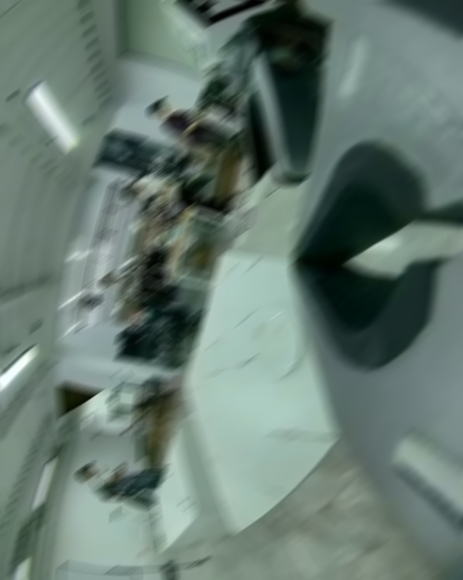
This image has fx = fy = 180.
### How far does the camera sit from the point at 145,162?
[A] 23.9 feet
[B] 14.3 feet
[B] 14.3 feet

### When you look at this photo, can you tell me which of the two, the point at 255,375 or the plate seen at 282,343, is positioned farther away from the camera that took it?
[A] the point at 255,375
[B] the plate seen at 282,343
[A] the point at 255,375

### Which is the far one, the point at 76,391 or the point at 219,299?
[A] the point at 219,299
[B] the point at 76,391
[B] the point at 76,391

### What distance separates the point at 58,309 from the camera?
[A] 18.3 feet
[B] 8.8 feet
[B] 8.8 feet

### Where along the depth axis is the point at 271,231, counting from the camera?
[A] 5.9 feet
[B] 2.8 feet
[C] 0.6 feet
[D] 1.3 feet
[A] 5.9 feet

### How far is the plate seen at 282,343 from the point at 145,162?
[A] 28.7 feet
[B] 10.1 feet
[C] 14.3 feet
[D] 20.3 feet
[D] 20.3 feet

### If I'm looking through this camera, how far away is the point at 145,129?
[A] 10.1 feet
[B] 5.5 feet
[A] 10.1 feet

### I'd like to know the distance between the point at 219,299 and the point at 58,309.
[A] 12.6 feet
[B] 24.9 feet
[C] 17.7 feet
[A] 12.6 feet

